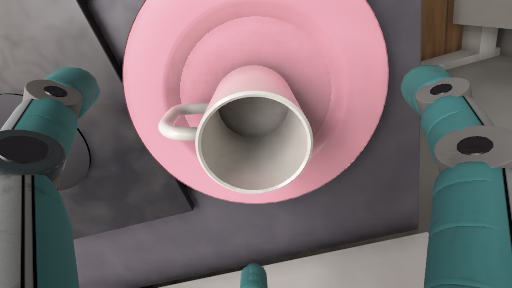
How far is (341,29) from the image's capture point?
0.750 feet

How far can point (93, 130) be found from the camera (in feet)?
0.900

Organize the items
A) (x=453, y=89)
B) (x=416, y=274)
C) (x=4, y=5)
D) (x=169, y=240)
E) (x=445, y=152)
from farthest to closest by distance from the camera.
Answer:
(x=169, y=240) > (x=416, y=274) > (x=4, y=5) > (x=453, y=89) > (x=445, y=152)

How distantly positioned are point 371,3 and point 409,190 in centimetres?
23.7

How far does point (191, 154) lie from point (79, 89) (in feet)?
0.566

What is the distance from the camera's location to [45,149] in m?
0.082

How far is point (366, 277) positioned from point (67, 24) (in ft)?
1.362

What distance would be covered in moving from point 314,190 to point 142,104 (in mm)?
229

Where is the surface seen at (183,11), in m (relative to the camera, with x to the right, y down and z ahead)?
(-0.062, -0.113, 0.220)

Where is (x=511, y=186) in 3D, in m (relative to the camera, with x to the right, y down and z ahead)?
(0.067, 0.011, 0.067)

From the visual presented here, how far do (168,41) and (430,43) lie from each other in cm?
125.2

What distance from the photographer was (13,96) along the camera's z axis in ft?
0.827

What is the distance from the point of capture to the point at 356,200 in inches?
13.55

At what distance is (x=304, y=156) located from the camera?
19.4 cm

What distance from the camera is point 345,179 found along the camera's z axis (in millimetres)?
327

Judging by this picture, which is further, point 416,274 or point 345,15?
point 416,274

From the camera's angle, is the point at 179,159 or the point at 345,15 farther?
the point at 179,159

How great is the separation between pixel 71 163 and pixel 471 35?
4.603ft

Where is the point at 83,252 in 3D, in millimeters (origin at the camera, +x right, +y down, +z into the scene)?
(-257, 162, 383)

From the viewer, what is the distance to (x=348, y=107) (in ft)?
0.868

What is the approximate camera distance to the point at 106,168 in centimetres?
29.8

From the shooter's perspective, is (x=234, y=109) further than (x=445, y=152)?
Yes

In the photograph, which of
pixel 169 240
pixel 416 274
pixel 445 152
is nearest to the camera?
pixel 445 152
